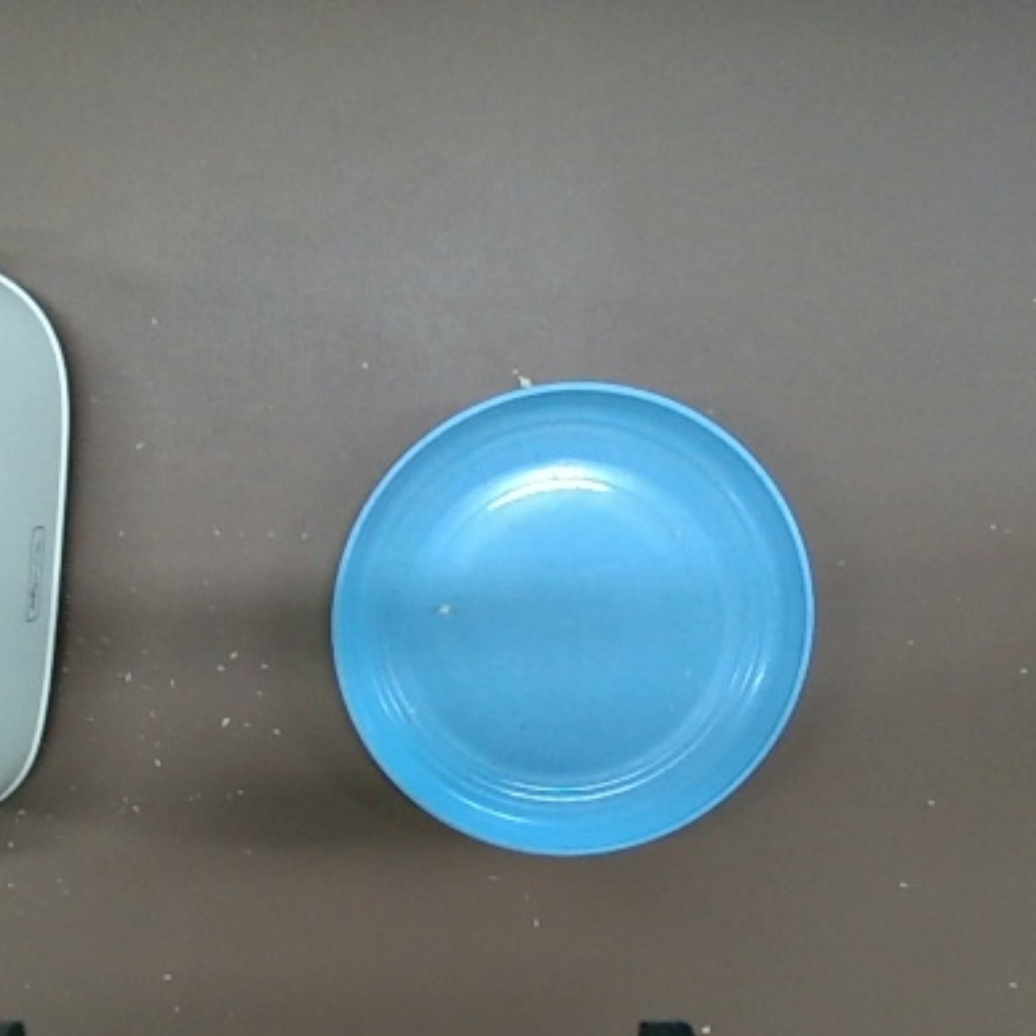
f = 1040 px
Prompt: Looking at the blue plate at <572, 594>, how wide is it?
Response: About 19.8 centimeters across.

